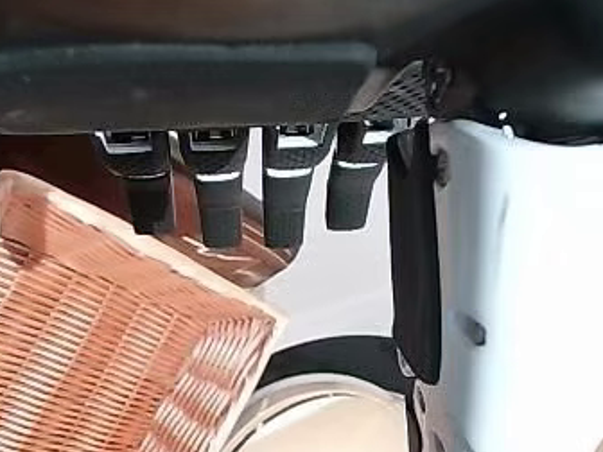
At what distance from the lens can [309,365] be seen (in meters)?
0.565

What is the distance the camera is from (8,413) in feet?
1.167

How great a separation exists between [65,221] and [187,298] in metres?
0.122

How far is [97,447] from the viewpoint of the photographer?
0.416 metres

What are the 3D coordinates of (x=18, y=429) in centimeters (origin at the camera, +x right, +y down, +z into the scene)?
(-19.5, 14.0, 36.4)

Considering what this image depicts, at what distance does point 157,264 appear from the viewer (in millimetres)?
359

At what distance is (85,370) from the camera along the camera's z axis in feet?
1.287

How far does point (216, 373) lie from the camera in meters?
0.440

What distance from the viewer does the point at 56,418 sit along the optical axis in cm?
38.4

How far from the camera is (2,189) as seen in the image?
0.275 m

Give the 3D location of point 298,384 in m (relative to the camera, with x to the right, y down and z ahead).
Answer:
(-0.003, 0.149, 0.520)

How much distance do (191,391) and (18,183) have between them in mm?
231

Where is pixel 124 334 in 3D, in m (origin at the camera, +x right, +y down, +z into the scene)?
(-0.134, 0.082, 0.411)

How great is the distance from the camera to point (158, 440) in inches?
17.28

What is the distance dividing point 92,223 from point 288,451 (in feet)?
1.148
